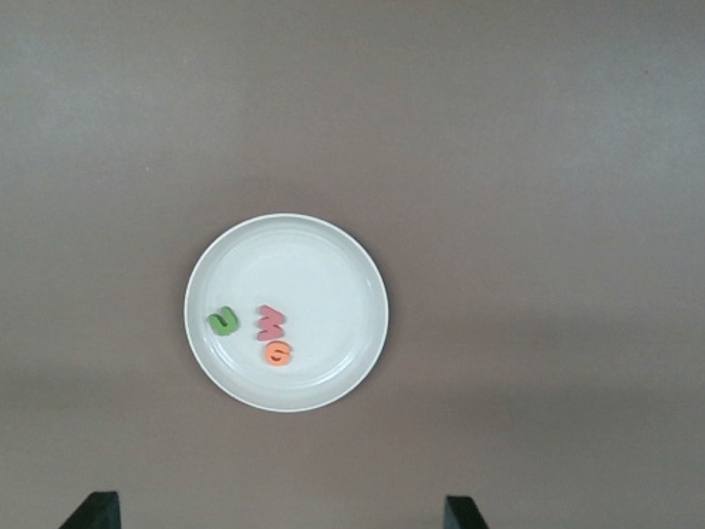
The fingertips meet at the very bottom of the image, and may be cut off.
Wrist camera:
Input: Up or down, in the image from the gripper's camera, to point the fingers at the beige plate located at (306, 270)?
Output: Up.
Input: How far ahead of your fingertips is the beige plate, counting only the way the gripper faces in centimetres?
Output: 39.2 centimeters.
